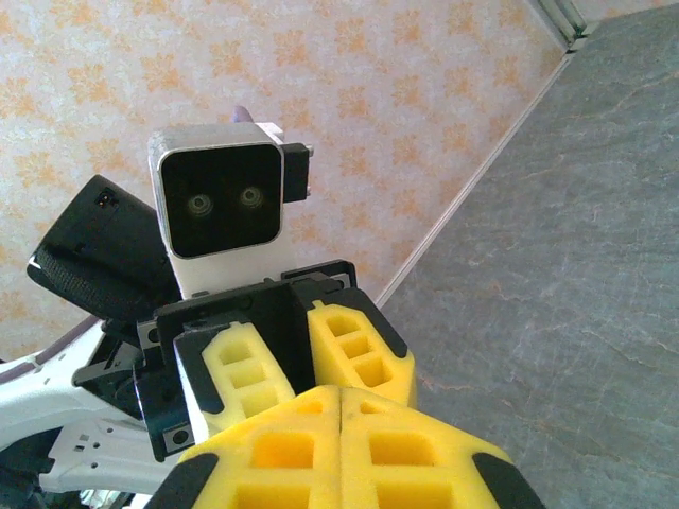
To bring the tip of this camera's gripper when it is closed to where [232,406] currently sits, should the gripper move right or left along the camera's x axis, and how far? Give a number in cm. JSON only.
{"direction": "left", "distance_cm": 3.1}

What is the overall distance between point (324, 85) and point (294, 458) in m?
0.651

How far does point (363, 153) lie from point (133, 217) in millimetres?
531

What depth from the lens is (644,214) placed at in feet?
1.356

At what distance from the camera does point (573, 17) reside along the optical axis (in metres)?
0.689

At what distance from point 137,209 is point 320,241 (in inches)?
20.59

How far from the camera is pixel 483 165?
0.694 m

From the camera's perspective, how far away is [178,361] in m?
0.130

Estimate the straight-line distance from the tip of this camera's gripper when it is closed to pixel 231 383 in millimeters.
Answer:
44

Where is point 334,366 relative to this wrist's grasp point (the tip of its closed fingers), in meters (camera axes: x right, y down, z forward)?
(-0.003, 0.003, 0.042)

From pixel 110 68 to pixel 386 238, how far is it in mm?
504

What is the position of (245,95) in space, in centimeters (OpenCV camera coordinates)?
(-14.9, -23.5, 62.6)

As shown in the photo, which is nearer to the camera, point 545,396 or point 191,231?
point 191,231

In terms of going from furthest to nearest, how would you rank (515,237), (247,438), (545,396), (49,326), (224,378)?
(49,326), (515,237), (545,396), (224,378), (247,438)

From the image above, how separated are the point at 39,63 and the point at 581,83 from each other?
74.7cm

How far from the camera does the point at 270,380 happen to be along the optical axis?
0.123 meters

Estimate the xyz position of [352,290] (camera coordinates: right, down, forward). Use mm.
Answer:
(4, 16, 170)

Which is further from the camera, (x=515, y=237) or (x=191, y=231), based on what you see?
(x=515, y=237)

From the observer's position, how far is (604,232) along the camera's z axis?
1.441 feet

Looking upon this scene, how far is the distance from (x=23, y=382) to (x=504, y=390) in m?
0.435

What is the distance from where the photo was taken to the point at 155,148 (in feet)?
0.461

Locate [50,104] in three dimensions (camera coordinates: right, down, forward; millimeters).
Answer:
(-401, -201, 561)

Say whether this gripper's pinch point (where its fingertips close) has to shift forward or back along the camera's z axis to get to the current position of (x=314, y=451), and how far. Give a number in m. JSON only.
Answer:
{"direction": "back", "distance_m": 0.027}

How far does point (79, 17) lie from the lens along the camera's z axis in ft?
1.774

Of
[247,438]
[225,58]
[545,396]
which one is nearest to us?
[247,438]

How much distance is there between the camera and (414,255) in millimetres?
729

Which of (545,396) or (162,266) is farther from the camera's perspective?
(545,396)
